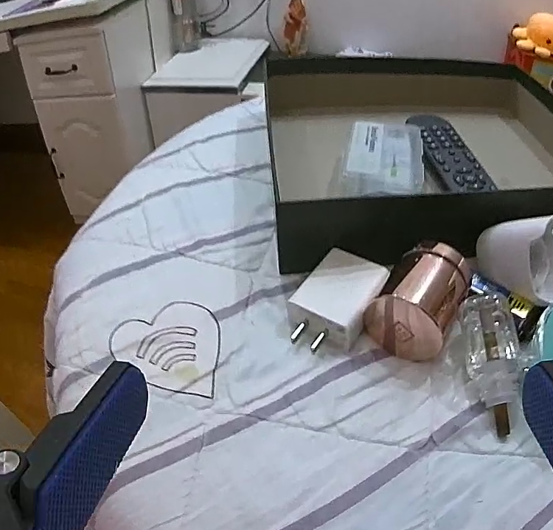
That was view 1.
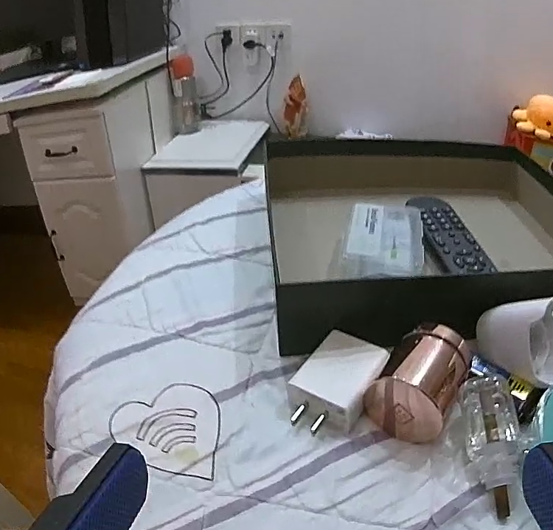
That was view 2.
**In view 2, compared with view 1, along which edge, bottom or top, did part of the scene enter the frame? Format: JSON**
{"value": "top"}

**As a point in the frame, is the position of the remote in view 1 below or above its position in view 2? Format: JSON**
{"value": "above"}

